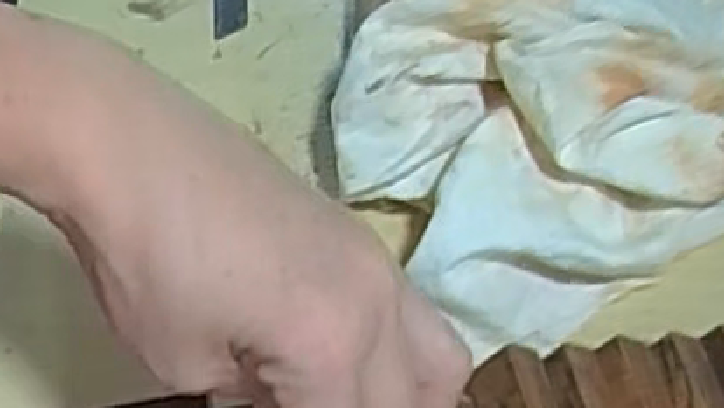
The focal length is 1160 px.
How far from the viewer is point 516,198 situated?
1.548ft

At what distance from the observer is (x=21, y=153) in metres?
0.30

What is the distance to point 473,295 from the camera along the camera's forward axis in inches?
18.39

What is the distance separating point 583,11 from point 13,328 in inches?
10.91

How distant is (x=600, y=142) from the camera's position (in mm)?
471

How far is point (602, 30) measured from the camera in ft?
1.63

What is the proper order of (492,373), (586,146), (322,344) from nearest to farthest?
1. (322,344)
2. (492,373)
3. (586,146)

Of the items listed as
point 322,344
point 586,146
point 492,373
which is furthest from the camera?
point 586,146

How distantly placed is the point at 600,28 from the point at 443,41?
0.07 metres

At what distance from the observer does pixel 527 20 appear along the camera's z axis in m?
0.50

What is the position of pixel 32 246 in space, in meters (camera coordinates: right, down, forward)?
(-0.143, 0.018, 0.501)

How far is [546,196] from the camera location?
1.570 feet

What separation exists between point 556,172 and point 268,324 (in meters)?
0.22

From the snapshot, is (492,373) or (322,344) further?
(492,373)

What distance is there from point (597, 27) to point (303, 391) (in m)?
0.26

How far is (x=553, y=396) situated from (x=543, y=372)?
0.033 ft

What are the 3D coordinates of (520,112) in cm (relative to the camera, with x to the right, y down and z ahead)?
(6.6, -3.8, 48.5)

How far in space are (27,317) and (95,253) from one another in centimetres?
19.3

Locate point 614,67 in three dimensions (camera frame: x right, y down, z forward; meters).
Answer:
(0.105, -0.057, 0.485)

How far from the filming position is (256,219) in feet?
0.99

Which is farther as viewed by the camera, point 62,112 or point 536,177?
point 536,177

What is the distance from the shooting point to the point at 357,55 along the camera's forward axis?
0.50 metres

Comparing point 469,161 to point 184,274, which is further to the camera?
point 469,161
